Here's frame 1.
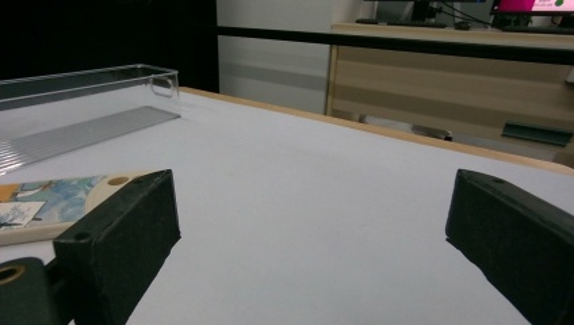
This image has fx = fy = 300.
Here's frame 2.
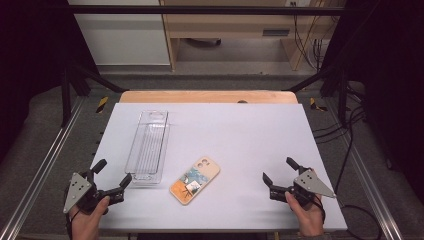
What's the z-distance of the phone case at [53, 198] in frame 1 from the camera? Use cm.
24.8
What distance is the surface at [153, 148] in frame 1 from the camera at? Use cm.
37.7
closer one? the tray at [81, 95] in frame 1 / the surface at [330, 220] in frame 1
surface at [330, 220] in frame 1
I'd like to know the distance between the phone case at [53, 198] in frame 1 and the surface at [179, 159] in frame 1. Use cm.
13.0
